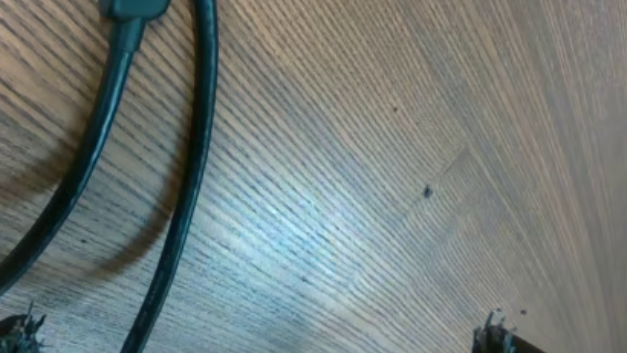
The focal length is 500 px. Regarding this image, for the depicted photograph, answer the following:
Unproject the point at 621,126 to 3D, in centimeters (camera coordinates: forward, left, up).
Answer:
(31.2, -18.1, 3.0)

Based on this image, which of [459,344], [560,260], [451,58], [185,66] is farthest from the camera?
[560,260]

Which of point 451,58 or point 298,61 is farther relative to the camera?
point 451,58

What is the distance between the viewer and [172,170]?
140 mm

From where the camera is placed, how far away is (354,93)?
171 mm

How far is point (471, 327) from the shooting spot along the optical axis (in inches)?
12.10

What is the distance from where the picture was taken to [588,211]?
338 mm

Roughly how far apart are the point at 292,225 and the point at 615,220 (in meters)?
0.298

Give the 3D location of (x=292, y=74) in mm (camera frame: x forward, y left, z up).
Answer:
(152, 7, 31)

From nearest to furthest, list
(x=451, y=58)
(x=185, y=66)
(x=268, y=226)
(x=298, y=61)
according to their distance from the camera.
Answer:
(x=185, y=66) → (x=298, y=61) → (x=268, y=226) → (x=451, y=58)

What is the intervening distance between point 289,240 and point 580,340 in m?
0.379

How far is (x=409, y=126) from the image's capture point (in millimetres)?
195

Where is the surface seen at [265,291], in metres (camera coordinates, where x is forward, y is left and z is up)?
(0.185, 0.018, -0.043)

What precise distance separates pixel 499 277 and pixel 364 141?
164 millimetres

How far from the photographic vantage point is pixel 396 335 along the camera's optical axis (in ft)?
0.844

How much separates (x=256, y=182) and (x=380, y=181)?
0.058 metres

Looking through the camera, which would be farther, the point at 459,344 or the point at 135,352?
the point at 459,344

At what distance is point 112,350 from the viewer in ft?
0.503

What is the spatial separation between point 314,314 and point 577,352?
35.7 cm

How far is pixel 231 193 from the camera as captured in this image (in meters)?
0.157

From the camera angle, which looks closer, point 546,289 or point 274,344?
point 274,344

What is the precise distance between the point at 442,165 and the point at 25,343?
17.4 centimetres

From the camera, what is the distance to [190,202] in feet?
0.474
